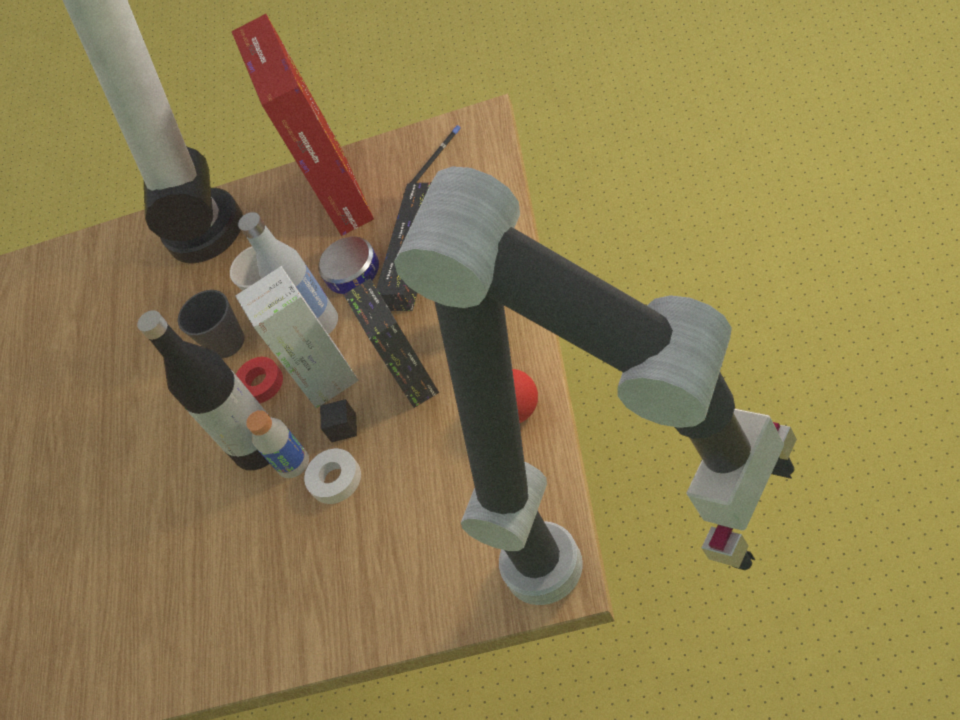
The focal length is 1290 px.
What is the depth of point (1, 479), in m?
1.868
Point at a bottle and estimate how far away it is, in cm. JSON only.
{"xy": [207, 391], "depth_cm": 159.3}
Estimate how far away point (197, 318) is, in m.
1.864
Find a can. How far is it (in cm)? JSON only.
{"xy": [348, 264], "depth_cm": 185.0}
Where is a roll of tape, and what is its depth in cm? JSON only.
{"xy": [269, 381], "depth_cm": 179.3}
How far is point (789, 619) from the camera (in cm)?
209.7
